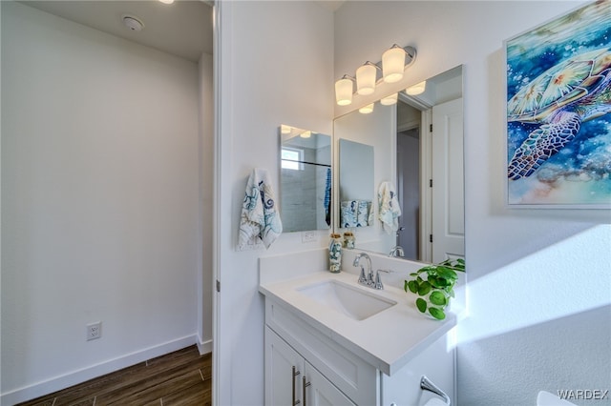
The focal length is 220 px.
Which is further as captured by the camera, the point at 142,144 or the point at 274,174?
the point at 142,144

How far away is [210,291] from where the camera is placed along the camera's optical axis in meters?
2.09

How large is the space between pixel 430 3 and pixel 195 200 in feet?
7.30

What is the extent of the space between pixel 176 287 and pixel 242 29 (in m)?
2.11

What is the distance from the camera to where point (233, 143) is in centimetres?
126

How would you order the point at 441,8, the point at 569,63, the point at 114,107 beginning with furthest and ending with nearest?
1. the point at 114,107
2. the point at 441,8
3. the point at 569,63

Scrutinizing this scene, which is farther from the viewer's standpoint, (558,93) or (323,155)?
(323,155)

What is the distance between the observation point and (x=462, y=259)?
103 centimetres

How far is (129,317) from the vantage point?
186 cm

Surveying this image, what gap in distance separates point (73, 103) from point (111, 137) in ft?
0.97

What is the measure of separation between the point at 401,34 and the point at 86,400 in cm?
308

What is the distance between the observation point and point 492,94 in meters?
0.95

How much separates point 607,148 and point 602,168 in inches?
2.4

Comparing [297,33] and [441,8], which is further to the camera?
[297,33]

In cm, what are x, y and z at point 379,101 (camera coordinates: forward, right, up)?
(138, 45, 62)

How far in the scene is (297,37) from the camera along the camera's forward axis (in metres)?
1.54

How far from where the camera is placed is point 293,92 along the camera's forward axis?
1506 millimetres

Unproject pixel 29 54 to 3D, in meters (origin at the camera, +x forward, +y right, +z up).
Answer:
(1.52, -1.86, 1.00)

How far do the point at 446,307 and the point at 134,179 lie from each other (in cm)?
234

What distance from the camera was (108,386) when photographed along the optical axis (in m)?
1.64

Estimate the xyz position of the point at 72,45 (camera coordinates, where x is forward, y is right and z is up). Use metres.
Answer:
(1.65, -1.71, 1.16)

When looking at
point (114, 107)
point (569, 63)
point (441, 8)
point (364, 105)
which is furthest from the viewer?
point (114, 107)

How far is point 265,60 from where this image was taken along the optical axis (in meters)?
1.39
